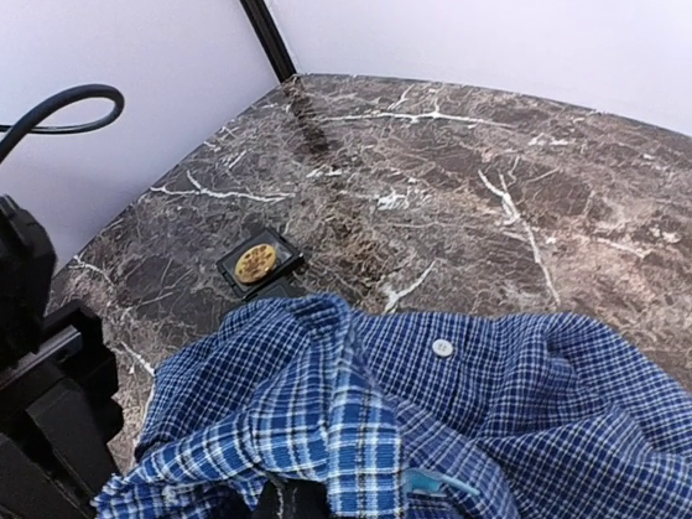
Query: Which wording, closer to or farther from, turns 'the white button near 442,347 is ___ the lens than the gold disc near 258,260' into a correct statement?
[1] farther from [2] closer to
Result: 2
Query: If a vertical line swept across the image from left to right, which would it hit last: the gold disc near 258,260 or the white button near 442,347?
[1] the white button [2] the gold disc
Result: 1
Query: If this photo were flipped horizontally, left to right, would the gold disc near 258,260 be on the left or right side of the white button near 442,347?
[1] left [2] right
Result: 2
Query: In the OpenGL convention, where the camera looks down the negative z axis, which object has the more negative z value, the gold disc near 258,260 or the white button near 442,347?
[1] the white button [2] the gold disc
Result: 2
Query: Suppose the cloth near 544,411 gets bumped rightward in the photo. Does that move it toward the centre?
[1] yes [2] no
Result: 2
